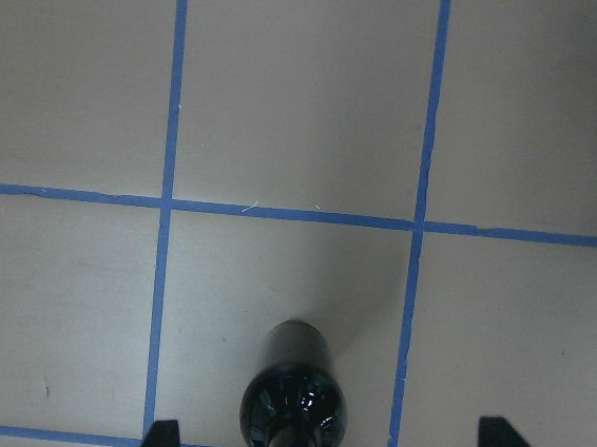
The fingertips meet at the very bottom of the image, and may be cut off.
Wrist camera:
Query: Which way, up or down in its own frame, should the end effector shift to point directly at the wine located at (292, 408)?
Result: Down.
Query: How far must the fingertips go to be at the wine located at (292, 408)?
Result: 14.7 cm.
